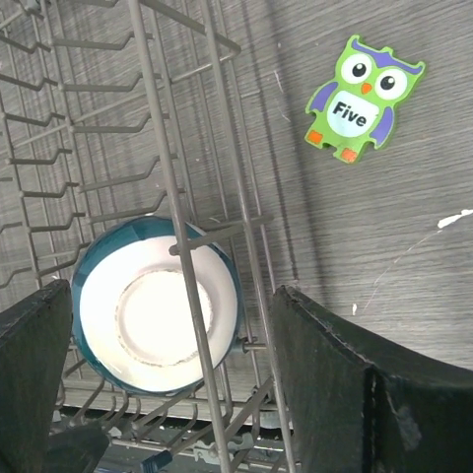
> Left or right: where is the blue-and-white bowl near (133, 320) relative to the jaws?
Left
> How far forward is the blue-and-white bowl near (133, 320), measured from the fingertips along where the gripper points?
About 0.034m
